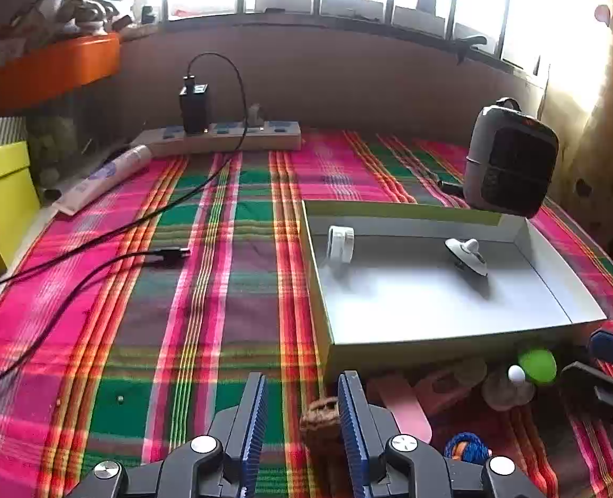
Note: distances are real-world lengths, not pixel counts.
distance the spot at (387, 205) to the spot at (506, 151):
18.1 centimeters
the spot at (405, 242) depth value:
28.6 centimeters
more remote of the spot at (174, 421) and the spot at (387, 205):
The spot at (387, 205)
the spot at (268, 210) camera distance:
31.5 centimeters
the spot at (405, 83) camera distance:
57.4 centimeters
